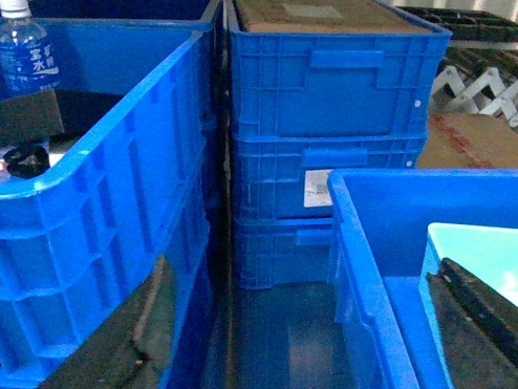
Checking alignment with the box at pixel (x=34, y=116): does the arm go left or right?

In the photo, the box at pixel (x=34, y=116) is found to the left of the gripper.

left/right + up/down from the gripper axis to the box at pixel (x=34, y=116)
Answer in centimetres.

Aligning the claw with the box at pixel (x=34, y=116) in the gripper's own frame takes 24.3 cm left and 8.9 cm down.

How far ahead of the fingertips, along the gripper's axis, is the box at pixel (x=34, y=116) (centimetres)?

In the gripper's forward direction, the gap from the tips to the box at pixel (x=34, y=116) measures 33.0 cm.

